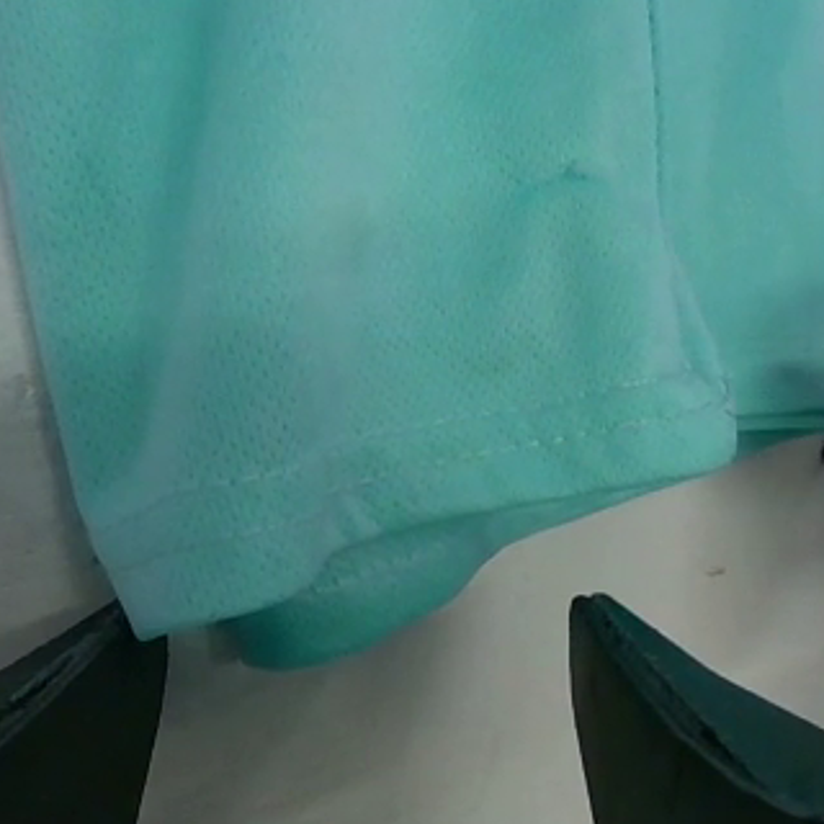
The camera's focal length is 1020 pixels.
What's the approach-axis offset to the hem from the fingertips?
16 mm.
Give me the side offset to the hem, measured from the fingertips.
Right 6 mm.
